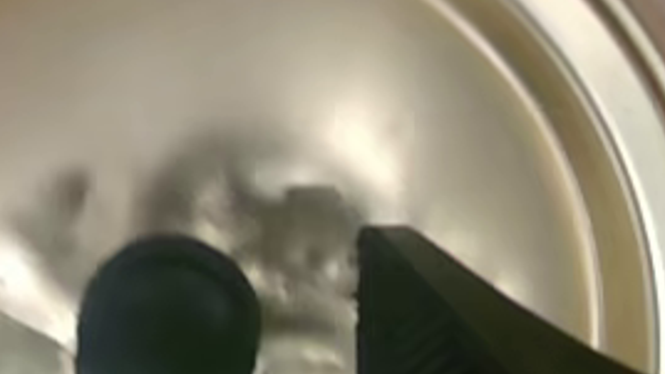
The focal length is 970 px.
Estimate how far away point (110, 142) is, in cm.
15.5
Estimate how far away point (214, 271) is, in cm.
12.7
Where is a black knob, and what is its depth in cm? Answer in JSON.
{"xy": [167, 320], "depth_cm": 12.4}
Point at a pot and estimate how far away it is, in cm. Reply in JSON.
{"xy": [234, 21], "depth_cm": 15.7}
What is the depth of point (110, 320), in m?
0.125
